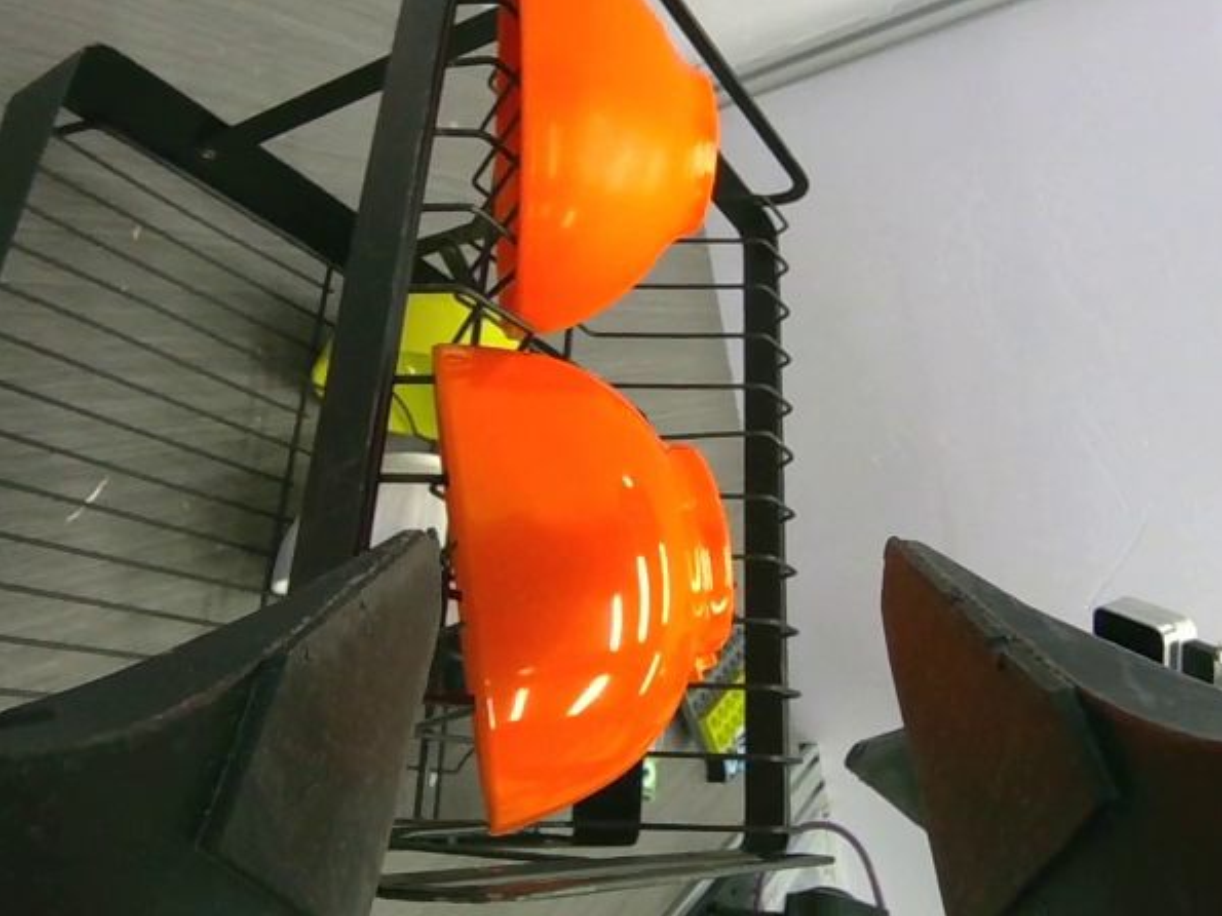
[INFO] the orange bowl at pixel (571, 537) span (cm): 9
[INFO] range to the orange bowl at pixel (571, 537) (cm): 17
